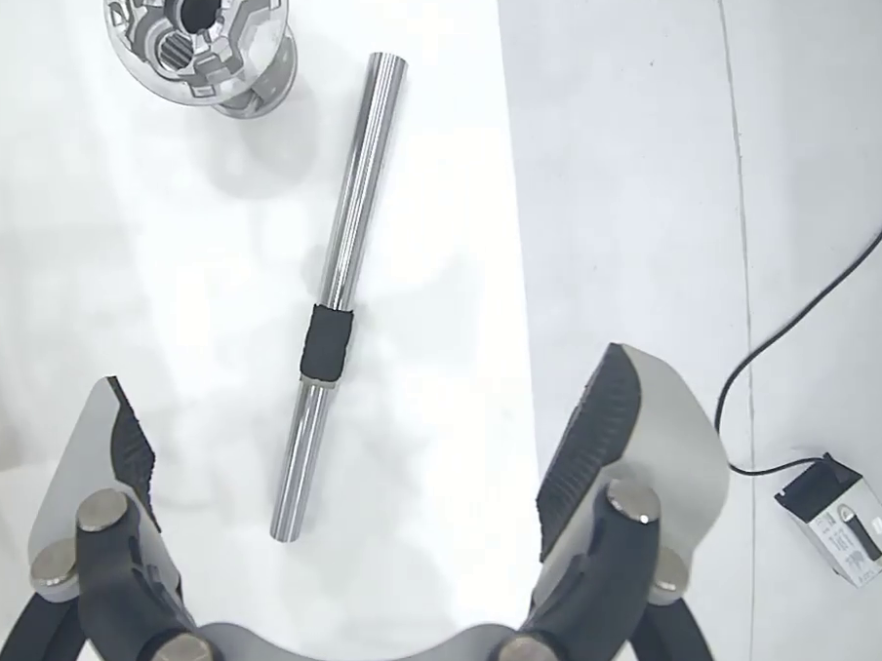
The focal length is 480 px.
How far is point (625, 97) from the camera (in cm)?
70.4
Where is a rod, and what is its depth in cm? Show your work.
Position in the image: (352, 224)
Endpoints: (281, 541), (392, 55)
Size in pixels = √((392 − 281)² + (541 − 55)²) = 499 px
Real size ≈ 23.6 cm
Distance from the camera = focal length × real size ÷ size in pixels = 480 × 23.6 ÷ 499 = 22.7 cm
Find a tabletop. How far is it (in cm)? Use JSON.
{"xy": [12, 255], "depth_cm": 21.6}
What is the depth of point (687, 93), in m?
0.702
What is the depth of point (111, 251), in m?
0.215
